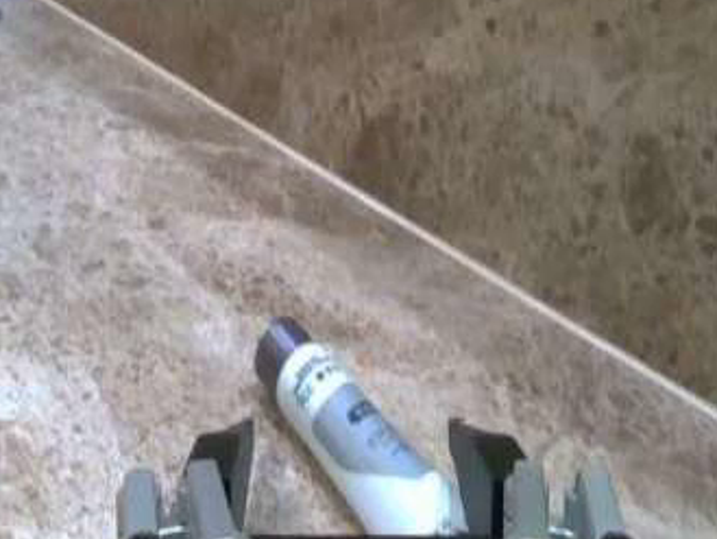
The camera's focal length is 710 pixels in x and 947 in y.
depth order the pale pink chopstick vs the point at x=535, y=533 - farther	No pale pink chopstick in this image
depth offset the point at x=103, y=86 relative to the point at x=330, y=66	2.4 in
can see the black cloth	No
farther target (the white tube, the point at x=713, y=304)	The point at x=713, y=304
